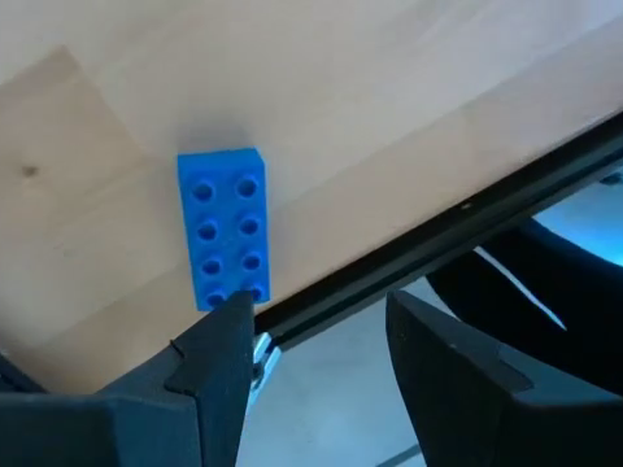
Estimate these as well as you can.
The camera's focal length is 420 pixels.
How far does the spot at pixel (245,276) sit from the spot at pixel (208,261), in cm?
2 centimeters

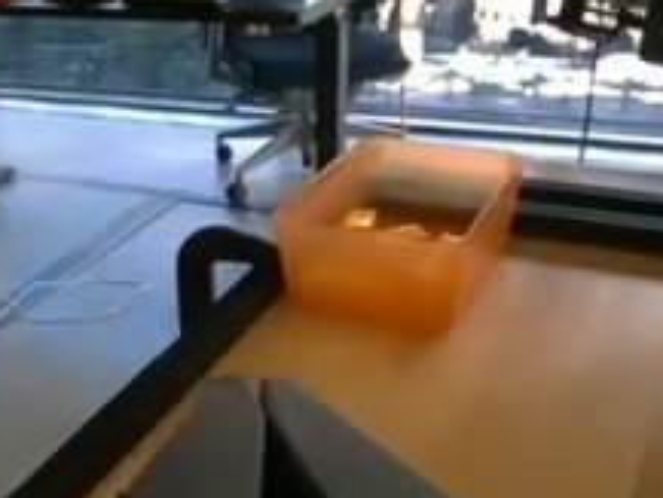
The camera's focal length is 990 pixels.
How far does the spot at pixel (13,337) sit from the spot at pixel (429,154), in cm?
178 centimeters

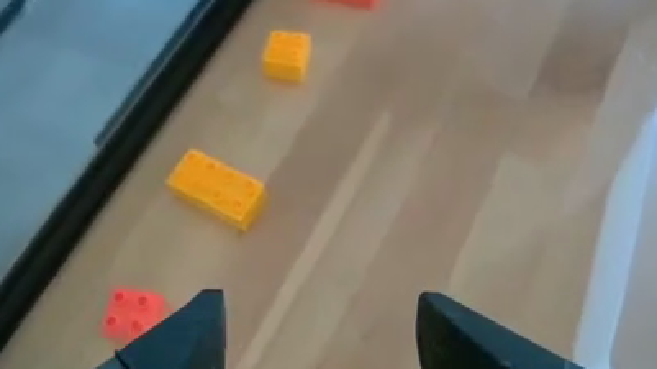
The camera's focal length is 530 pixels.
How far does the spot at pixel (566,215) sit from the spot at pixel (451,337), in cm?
32 centimeters

